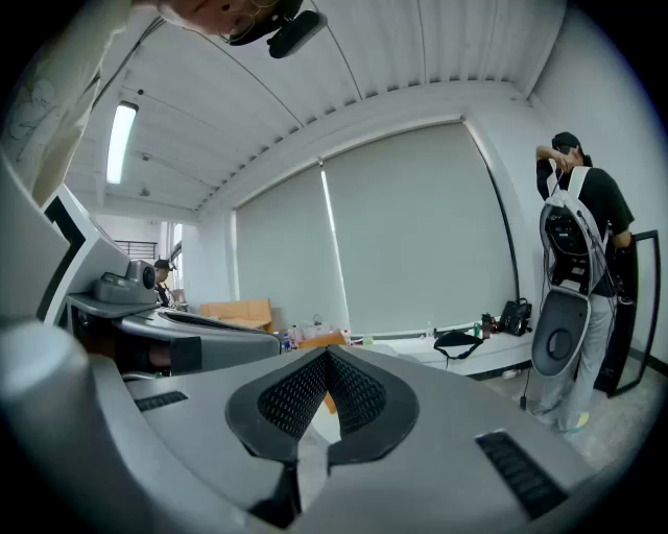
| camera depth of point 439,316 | 130.1 centimeters. |
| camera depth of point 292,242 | 191.9 centimeters. |
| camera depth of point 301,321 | 187.2 centimeters. |
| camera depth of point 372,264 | 156.0 centimeters. |
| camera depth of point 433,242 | 134.6 centimeters. |
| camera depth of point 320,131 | 149.6 centimeters. |
